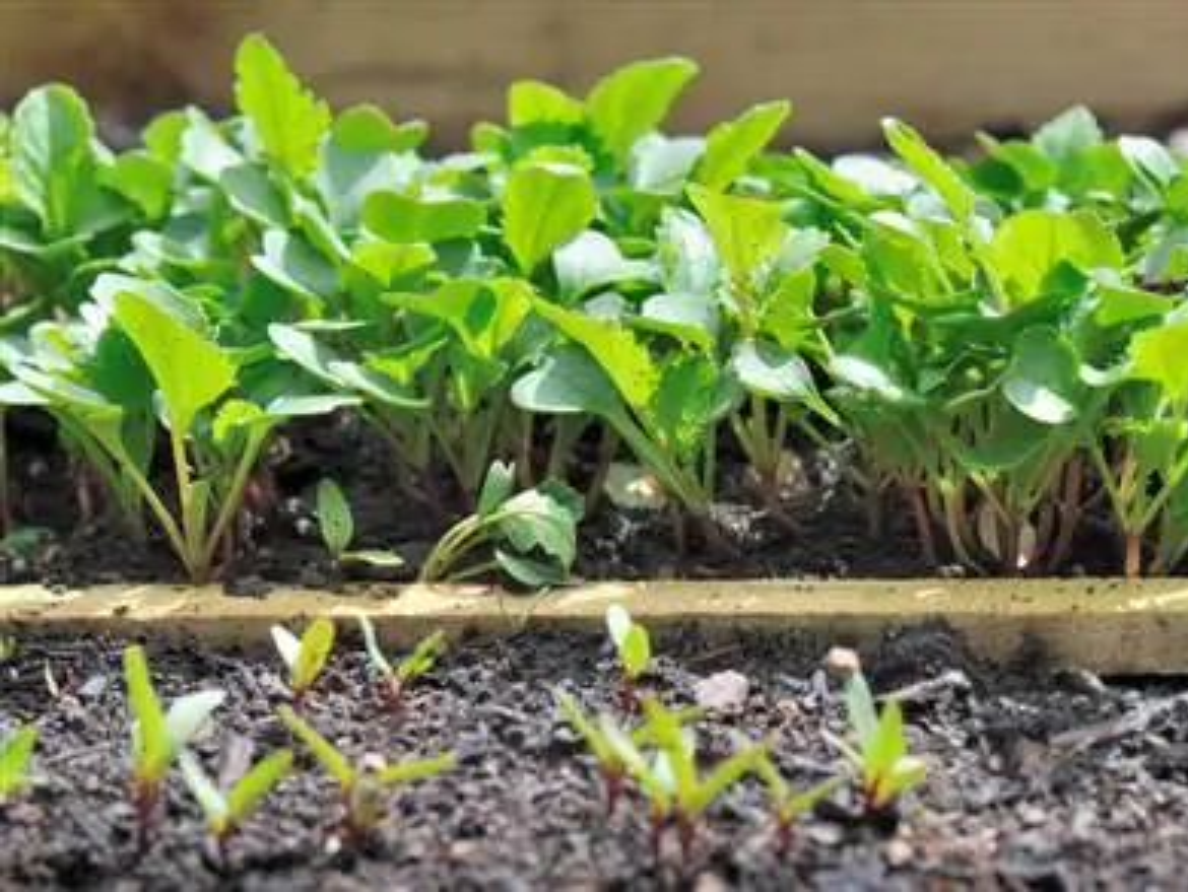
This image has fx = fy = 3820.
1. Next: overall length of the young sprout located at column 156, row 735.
Based on the photo, the length of the young sprout located at column 156, row 735 is estimated at 5.1 cm.
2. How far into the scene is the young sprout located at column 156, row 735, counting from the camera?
Measured from the camera, the young sprout located at column 156, row 735 is 98.8 cm away.
